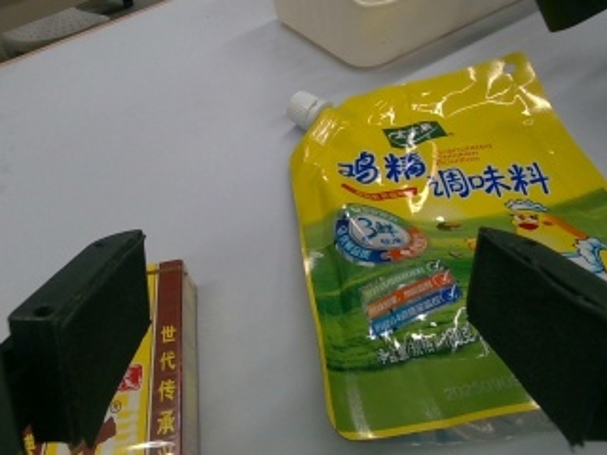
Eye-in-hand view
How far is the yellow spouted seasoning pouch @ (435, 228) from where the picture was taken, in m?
0.188m

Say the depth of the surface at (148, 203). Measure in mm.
228mm

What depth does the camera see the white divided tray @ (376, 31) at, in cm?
26.7cm

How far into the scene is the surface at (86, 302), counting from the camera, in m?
0.067m

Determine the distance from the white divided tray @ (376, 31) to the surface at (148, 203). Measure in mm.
180mm

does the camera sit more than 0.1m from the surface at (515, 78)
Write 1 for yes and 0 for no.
1

